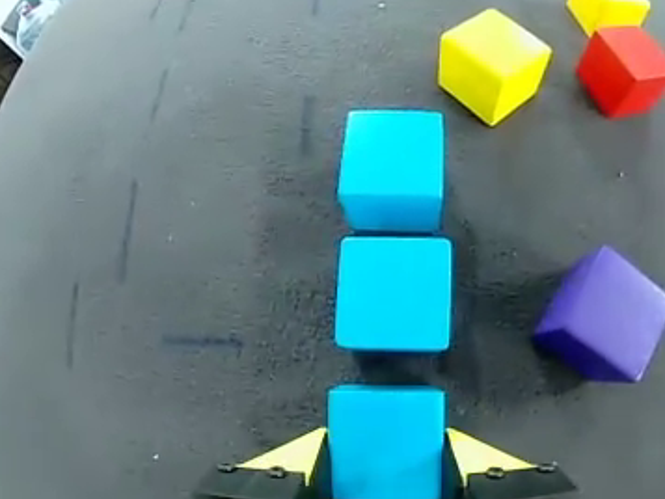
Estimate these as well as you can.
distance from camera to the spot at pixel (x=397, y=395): 92 millimeters
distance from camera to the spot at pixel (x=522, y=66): 115 millimeters
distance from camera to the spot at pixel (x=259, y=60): 176 millimeters
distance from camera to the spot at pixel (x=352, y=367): 126 millimeters
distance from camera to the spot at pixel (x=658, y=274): 112 millimeters
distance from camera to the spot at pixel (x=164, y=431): 132 millimeters
